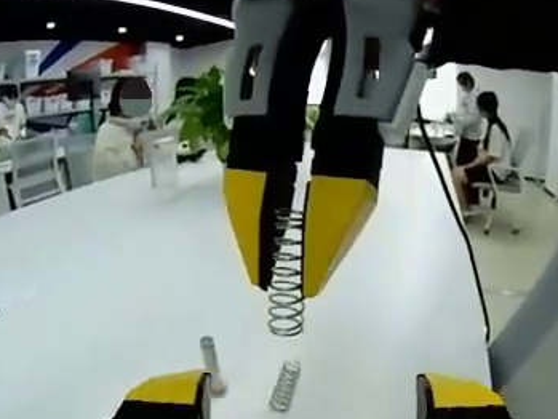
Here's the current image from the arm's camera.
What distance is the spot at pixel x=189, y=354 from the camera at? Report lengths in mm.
The spot at pixel x=189, y=354 sits about 305 mm away.
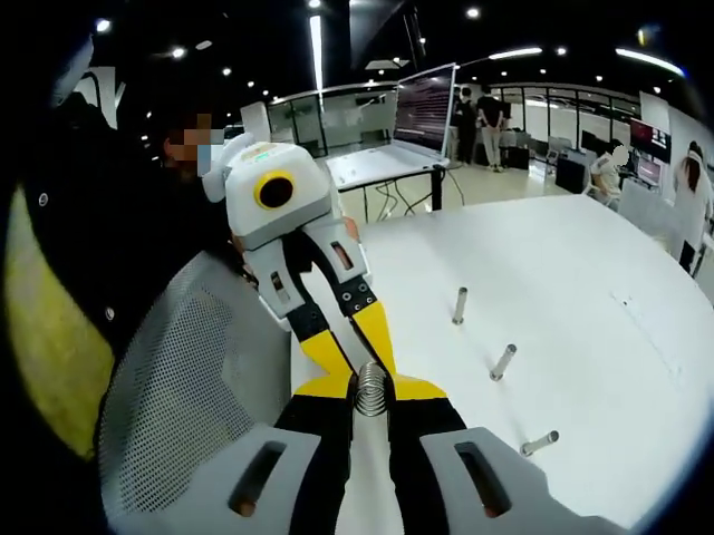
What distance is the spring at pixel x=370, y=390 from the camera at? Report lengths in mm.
The spring at pixel x=370, y=390 sits about 110 mm away.
